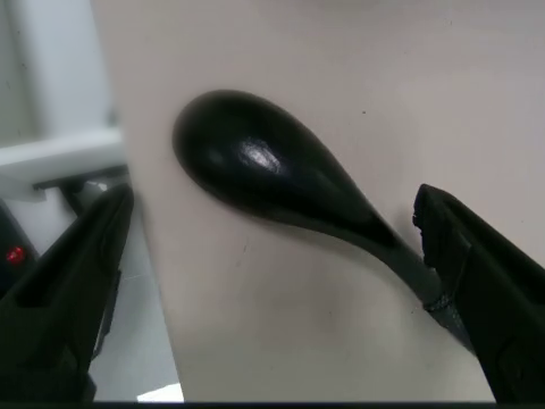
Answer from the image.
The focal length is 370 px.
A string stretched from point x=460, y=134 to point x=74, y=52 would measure 519 millimetres.
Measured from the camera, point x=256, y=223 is 135 millimetres away.
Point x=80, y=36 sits 493 millimetres from the camera.
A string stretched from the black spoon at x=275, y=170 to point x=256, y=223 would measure 31 millimetres.
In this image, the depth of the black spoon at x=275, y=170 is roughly 110 millimetres.
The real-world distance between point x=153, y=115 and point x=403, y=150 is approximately 97 millimetres.
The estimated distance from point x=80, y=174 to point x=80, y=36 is 190 millimetres.
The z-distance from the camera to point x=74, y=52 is 493 millimetres.
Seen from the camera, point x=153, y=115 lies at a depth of 127 millimetres.
